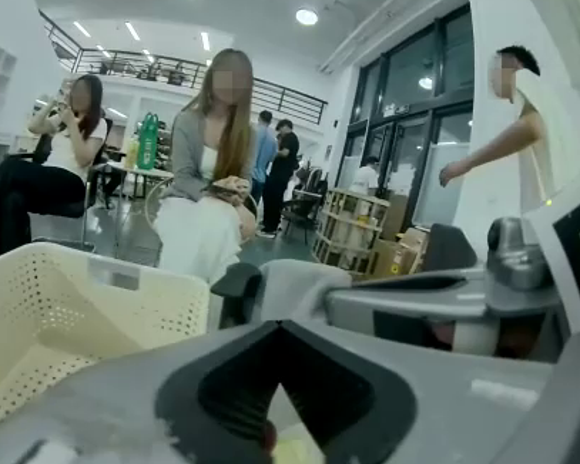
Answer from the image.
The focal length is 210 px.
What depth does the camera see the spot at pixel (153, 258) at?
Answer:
approximately 1.44m
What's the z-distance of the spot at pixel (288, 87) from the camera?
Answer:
approximately 5.07m
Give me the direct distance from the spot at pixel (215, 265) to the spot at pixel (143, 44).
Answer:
approximately 7.04m
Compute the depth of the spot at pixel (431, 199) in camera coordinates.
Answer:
approximately 2.78m
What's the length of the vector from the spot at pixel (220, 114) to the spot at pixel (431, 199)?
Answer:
approximately 3.05m
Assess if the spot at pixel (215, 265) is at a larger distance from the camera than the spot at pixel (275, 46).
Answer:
no
